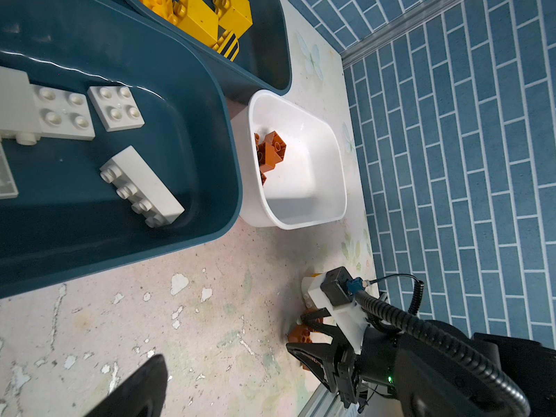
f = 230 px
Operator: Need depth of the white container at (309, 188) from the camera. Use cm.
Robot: 46.8 centimeters
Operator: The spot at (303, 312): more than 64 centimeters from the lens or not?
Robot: Nope
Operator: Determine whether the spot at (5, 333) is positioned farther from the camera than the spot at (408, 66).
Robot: Nope
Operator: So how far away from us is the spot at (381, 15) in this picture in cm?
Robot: 67.0 centimeters
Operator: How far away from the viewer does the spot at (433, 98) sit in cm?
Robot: 66.1 centimeters
